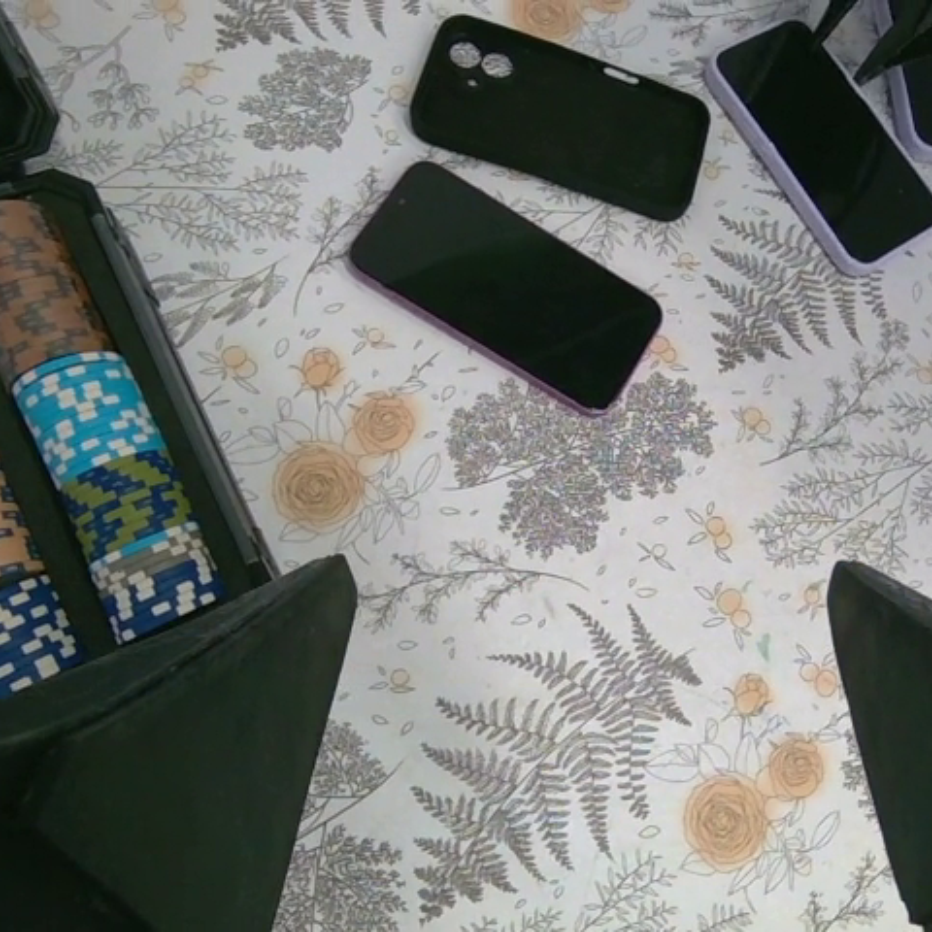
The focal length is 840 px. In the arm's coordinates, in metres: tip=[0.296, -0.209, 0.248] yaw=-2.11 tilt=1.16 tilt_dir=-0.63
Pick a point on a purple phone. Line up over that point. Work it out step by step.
Purple phone: at (447, 251)
Where the gripper would land: (478, 659)
Gap right in the picture: about -0.025 m
Gap up in the picture: about 0.191 m
Picture right, in the arm's axes = (cos(yaw), sin(yaw)) = (cos(-2.11), sin(-2.11)) = (-0.513, -0.858)
Picture up, in the arm's axes = (-sin(yaw), cos(yaw)) = (0.858, -0.513)
Move = gap right * picture right + gap up * picture up = -0.025 * (-0.513, -0.858) + 0.191 * (0.858, -0.513) = (0.177, -0.077) m
Goal = tip + move = (0.296, -0.209) + (0.177, -0.077) = (0.473, -0.286) m
Length of the move = sqrt(0.177^2 + (-0.077)^2) = 0.193 m
Lined up before moving (within 0.02 m)? 0.193 >= 0.02, so no
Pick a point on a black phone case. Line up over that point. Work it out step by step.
Black phone case: at (567, 121)
Where the gripper would land: (478, 659)
Gap right in the picture: about 0.033 m
Gap up in the picture: about 0.275 m
Picture right, in the arm's axes = (cos(yaw), sin(yaw)) = (cos(-2.11), sin(-2.11)) = (-0.513, -0.858)
Picture up, in the arm's axes = (-sin(yaw), cos(yaw)) = (0.858, -0.513)
Move = gap right * picture right + gap up * picture up = 0.033 * (-0.513, -0.858) + 0.275 * (0.858, -0.513) = (0.219, -0.169) m
Goal = tip + move = (0.296, -0.209) + (0.219, -0.169) = (0.515, -0.378) m
Length of the move = sqrt(0.219^2 + (-0.169)^2) = 0.277 m
Lined up before moving (within 0.02 m)? 0.277 >= 0.02, so no
